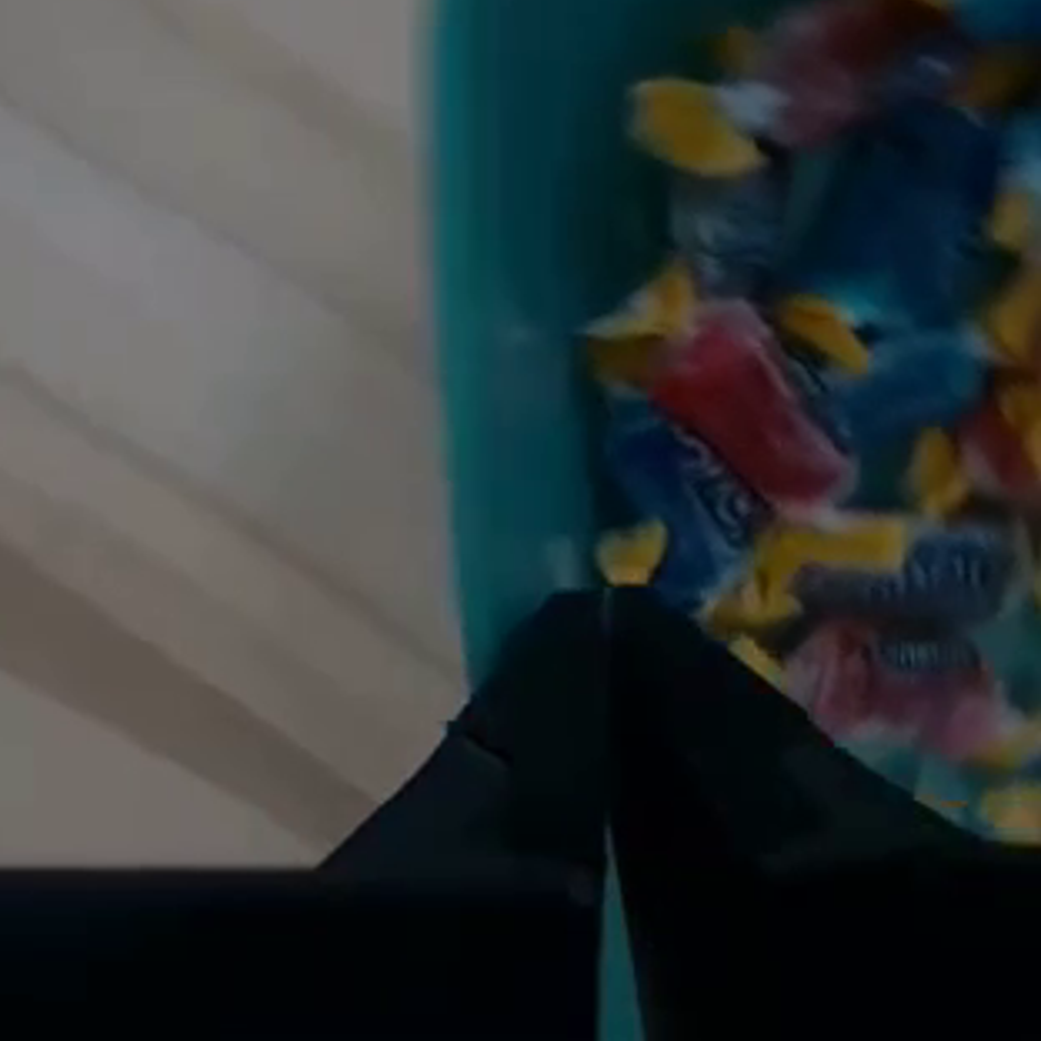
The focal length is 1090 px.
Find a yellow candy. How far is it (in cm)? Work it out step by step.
Pixel: (685, 135)
Edges: (632, 128), (739, 128)
Size in the image = 739 - 632 = 107 px
Actual size ≈ 1.5 cm
Distance = focal length * actual size / size in the image = 1090 * 1.5 / 107 = 15.3 cm
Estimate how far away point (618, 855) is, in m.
0.087
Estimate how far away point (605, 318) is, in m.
0.165
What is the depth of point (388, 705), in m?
0.182
